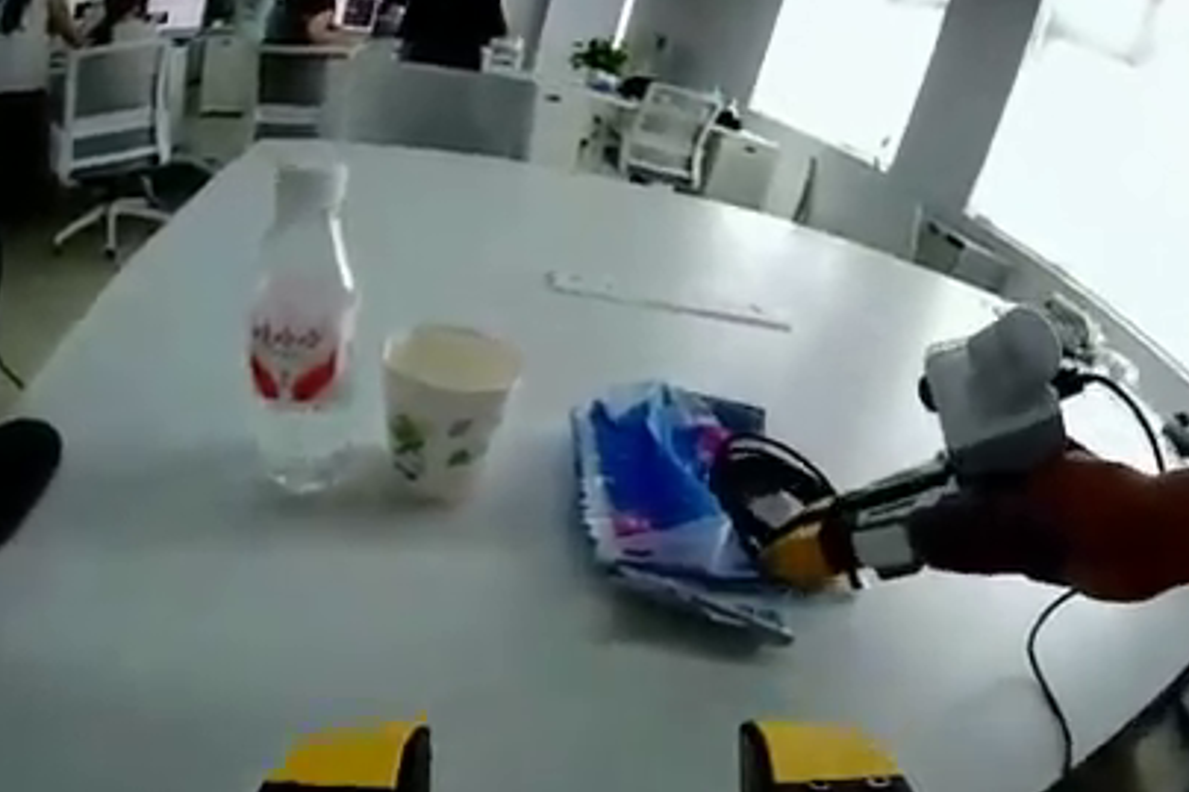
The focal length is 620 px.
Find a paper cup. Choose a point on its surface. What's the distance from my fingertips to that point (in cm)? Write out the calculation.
Where the fingertips would meet: at (574, 698), depth ~ 12.4 cm
Paper cup: at (445, 404), depth ~ 29.2 cm
Forward = object depth - fingertip depth = 29.2 - 12.4 = 16.8 cm
Right of the fingertips ~ -6.5 cm
Down from the fingertips ~ -7.6 cm
Straight-line distance = sqrt(forward**2 + right**2 + down**2) = sqrt(16.8**2 + (-6.5)**2 + (-7.6)**2) = 19.6 cm
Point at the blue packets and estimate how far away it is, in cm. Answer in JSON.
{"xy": [654, 490], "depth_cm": 33.7}
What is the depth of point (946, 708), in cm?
30.0
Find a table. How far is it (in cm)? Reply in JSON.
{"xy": [157, 640], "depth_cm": 22.0}
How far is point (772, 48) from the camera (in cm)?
367.3
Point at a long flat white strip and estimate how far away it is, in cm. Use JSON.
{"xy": [675, 304], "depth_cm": 65.9}
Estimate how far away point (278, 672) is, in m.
0.231
